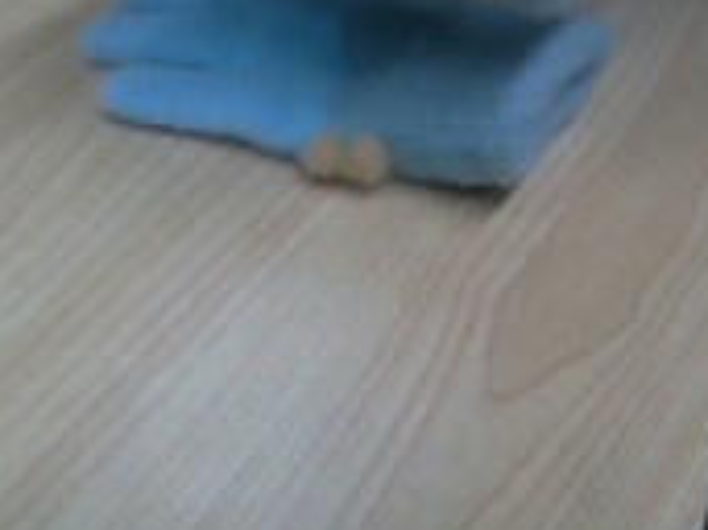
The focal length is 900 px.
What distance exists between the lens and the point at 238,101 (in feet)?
0.694

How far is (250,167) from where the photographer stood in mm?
207

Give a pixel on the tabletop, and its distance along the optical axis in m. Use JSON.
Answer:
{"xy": [51, 420], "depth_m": 0.154}

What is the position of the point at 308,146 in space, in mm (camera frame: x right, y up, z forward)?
(-11, 26, 201)

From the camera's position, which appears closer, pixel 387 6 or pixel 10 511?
pixel 10 511

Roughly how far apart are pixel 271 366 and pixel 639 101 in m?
0.115

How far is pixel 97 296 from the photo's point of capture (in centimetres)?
17.7

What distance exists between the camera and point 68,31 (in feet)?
0.825

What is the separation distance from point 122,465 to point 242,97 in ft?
0.322

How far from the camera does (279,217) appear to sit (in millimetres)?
194

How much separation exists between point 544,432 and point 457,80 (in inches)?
3.27

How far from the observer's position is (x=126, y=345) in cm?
16.7

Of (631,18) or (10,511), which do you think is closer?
(10,511)

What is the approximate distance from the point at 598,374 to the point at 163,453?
0.254ft

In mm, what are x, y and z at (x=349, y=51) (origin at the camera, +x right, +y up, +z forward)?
(-2, 50, 220)

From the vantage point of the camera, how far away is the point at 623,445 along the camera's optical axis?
153 millimetres

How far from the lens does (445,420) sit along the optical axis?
156 mm

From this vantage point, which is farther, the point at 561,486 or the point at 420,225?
the point at 420,225
